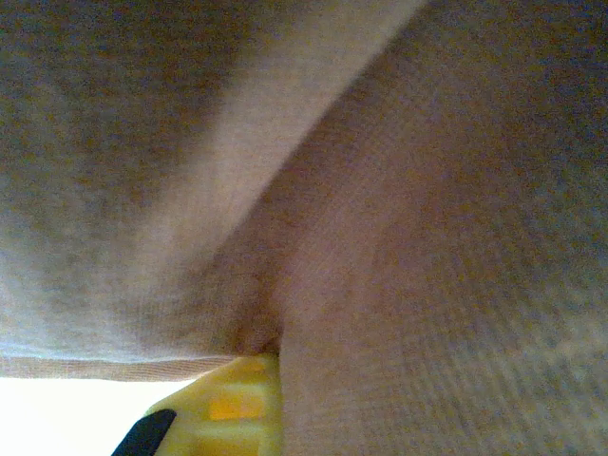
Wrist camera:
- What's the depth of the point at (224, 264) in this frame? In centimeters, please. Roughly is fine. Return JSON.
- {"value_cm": 7}
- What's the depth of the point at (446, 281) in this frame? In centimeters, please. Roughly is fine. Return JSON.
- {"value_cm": 5}
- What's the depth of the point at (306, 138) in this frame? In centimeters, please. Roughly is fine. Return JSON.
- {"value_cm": 6}
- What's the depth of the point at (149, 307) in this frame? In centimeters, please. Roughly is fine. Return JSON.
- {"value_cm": 7}
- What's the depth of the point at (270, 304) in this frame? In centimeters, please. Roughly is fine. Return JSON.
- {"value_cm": 8}
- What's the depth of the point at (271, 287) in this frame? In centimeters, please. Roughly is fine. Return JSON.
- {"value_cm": 7}
